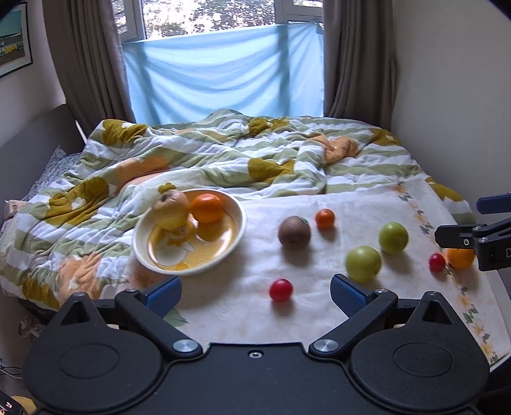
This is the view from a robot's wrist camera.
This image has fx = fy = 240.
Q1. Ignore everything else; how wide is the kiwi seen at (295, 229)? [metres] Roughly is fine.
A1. ~0.05 m

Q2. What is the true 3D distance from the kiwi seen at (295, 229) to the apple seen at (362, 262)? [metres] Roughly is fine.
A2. ~0.11 m

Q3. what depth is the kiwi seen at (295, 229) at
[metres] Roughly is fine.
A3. ~0.35 m

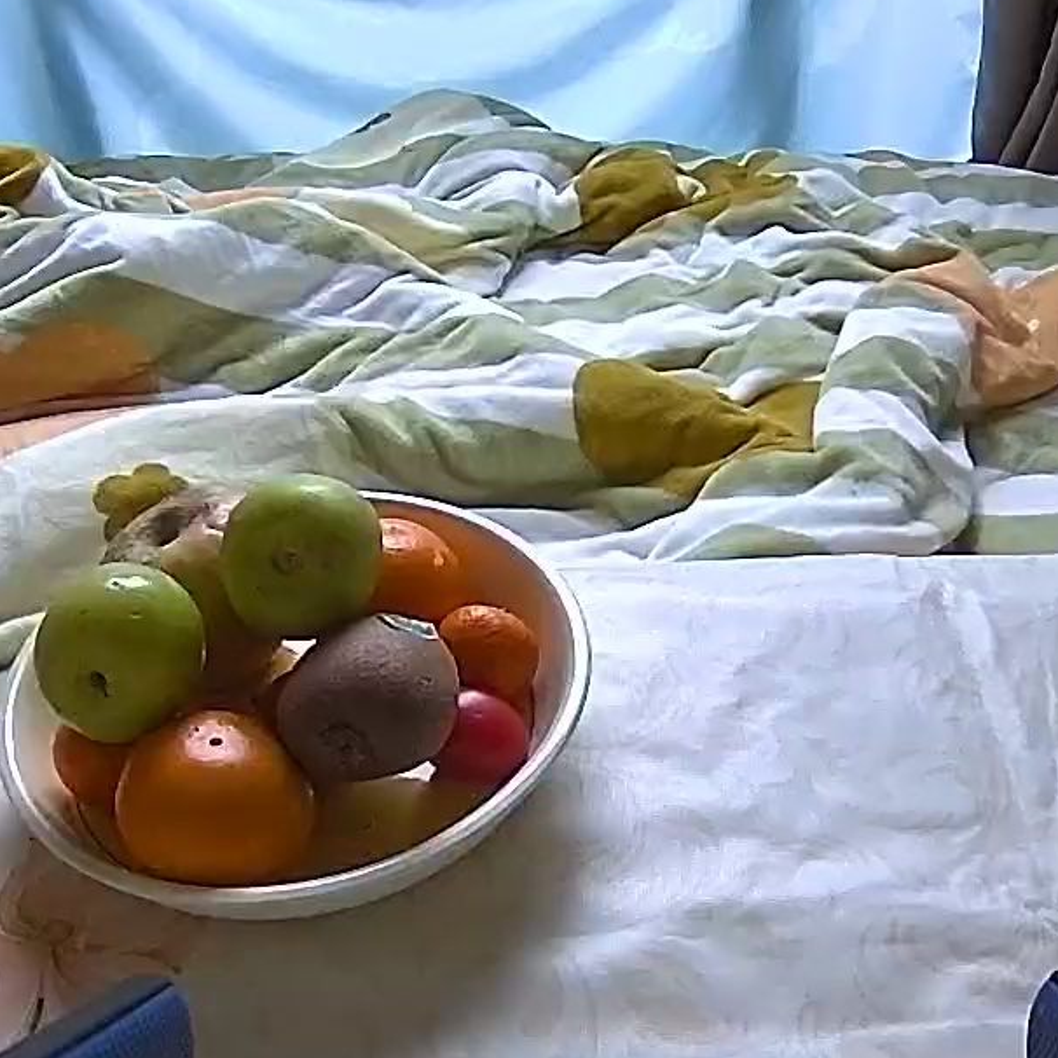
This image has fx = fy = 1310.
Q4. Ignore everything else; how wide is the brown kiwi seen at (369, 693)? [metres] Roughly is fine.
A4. ~0.05 m

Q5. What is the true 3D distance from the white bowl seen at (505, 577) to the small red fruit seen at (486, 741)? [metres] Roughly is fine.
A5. ~0.08 m

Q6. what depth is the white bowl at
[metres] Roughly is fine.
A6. ~0.45 m

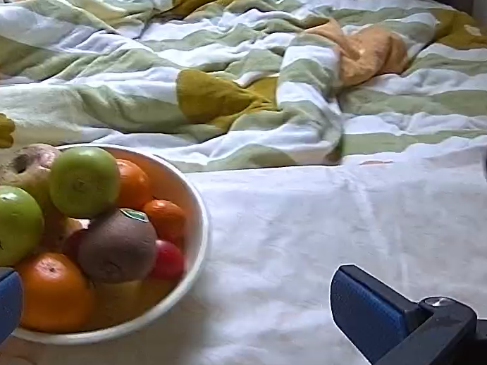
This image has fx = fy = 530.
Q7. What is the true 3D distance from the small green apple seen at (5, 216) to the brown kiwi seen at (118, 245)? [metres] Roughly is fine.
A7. ~0.07 m

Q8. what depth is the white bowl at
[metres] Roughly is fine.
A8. ~0.42 m

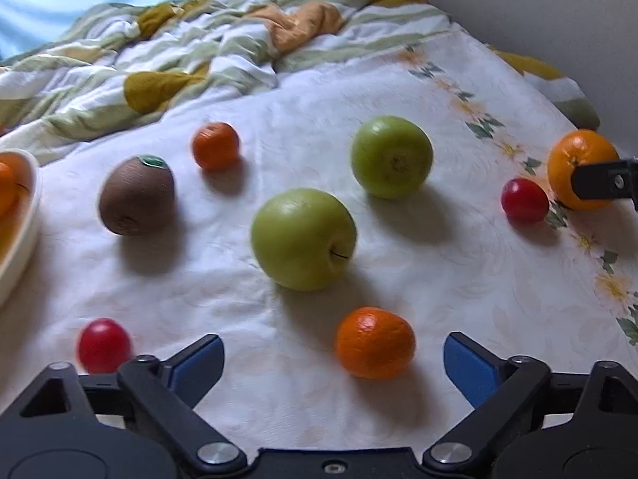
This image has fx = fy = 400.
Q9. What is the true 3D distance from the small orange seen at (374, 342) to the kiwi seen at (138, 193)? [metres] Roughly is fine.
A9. ~0.16 m

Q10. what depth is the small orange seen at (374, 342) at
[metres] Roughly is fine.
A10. ~0.17 m

